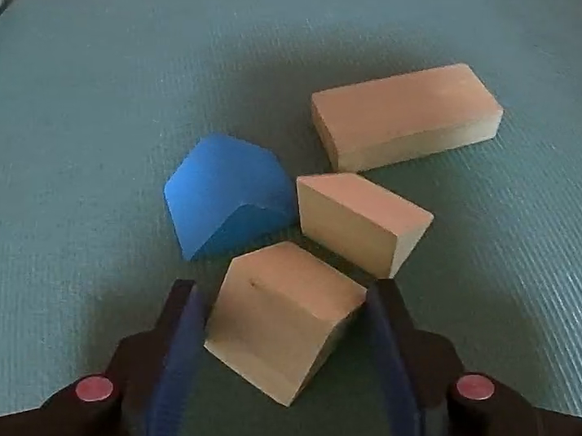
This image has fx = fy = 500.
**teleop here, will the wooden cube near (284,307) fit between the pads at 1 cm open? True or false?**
false

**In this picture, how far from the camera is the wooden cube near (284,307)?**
11.2 cm

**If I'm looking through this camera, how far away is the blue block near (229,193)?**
13.6 cm

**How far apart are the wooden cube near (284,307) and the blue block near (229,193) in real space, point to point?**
3.8 cm

